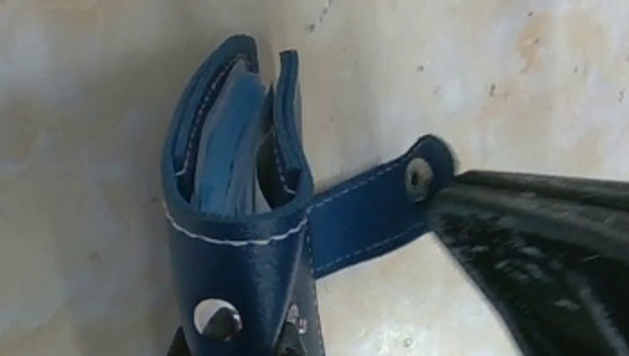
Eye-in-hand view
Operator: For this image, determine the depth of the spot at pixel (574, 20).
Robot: The depth is 23.1 centimeters.
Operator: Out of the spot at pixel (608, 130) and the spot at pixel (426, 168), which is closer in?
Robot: The spot at pixel (426, 168) is nearer.
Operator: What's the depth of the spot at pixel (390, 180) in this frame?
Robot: Close to 18.0 centimeters.
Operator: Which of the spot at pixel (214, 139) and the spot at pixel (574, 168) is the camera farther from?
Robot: The spot at pixel (574, 168), by depth.
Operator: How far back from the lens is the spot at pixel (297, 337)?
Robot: It's 11.9 centimeters away.
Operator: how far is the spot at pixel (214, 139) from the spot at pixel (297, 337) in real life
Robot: Around 3.4 centimeters, point to point.
